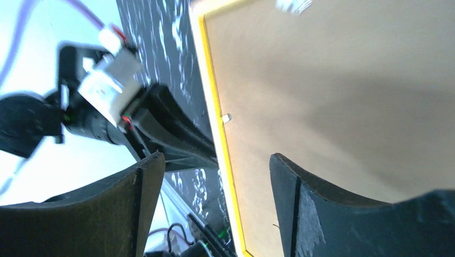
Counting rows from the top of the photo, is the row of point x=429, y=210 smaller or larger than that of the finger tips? larger
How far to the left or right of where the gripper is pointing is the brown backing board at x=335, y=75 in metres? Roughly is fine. right 0.08 m
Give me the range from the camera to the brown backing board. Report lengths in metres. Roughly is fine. 0.15 m
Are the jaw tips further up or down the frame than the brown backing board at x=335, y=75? down
